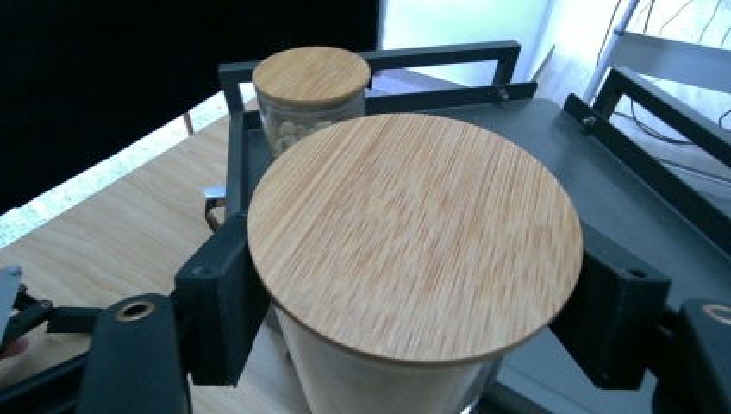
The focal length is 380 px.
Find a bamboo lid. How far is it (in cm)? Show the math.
Position in the image: (311, 76)
Endpoints: (252, 77), (369, 77)
Apparent span = 369 - 252 = 117 px
Physical span ≈ 6.2 cm
Distance from the camera = focal length * physical span / apparent span = 380 * 6.2 / 117 = 20.1 cm
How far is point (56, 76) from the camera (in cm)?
92.5
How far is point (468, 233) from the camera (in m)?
0.058
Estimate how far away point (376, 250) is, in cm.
5.6
